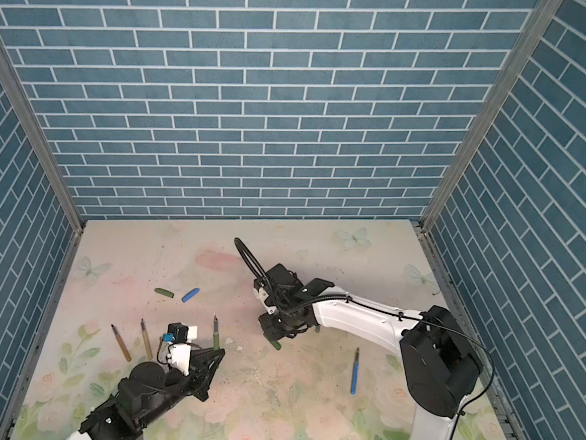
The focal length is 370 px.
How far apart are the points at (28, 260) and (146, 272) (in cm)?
31.7
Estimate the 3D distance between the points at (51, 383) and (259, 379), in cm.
51.1
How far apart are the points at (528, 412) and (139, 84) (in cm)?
121.5
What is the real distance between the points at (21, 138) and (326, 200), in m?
0.898
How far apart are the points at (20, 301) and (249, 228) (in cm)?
69.9
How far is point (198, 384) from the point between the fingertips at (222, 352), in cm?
11.0
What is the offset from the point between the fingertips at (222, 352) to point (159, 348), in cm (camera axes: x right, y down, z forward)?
-10.8, -3.6, -11.0
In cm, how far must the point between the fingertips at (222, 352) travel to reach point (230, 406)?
18.7
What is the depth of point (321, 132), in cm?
101.1
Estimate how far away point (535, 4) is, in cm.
78.3
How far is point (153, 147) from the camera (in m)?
1.046
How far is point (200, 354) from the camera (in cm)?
72.5
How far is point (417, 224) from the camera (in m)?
1.268
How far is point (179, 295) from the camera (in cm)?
105.2
